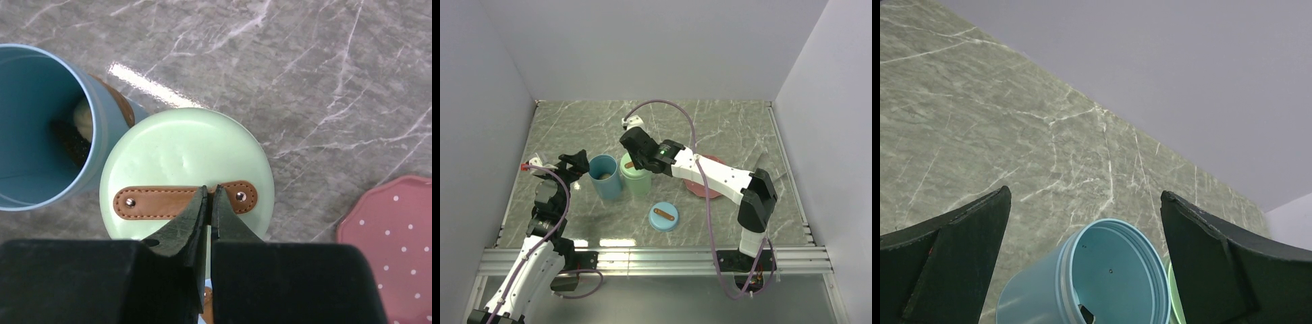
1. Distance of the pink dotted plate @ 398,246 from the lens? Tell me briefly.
About 13 in from the camera.
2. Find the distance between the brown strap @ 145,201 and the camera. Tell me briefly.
Approximately 6 in.
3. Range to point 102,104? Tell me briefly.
About 7 in.
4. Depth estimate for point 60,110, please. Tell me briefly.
Roughly 11 in.
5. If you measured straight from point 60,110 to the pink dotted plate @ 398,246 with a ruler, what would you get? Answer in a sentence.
They're about 17 in apart.
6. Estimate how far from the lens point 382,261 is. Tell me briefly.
About 13 in.
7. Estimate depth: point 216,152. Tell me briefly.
6 in from the camera.
